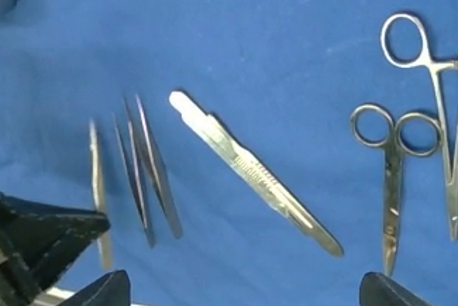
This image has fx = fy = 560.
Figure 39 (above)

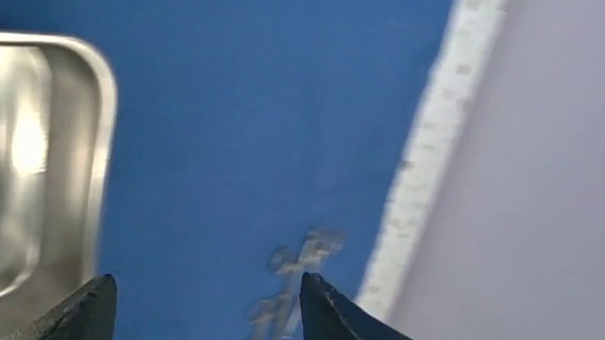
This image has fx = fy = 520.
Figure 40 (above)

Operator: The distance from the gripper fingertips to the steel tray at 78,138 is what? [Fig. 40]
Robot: About 13.2 cm
